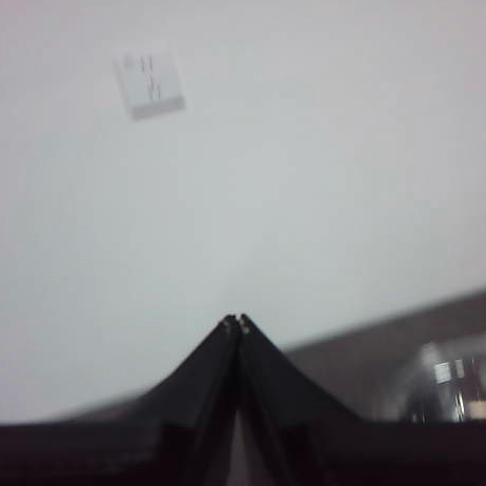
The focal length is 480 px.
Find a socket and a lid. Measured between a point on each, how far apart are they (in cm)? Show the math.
Socket: at (149, 84), depth: about 73.0 cm
Lid: at (481, 385), depth: about 37.3 cm
Difference in the image plane: about 47.2 cm
Depth difference = 73.0 - 37.3 = 35.7 cm
Straight-line distance = sqrt(difference in the image plane^2 + depth difference^2) = sqrt(47.2^2 + 35.7^2) = 59.2 cm
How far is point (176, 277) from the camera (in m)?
0.802
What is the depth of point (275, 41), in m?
0.749
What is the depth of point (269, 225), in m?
0.819
